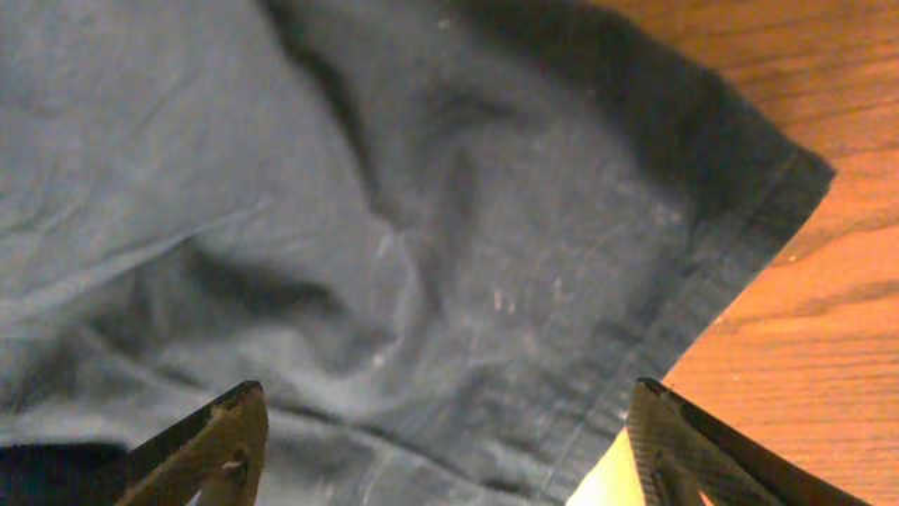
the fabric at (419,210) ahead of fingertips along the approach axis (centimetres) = 8.3
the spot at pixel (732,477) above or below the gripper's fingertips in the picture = below
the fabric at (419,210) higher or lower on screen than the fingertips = higher
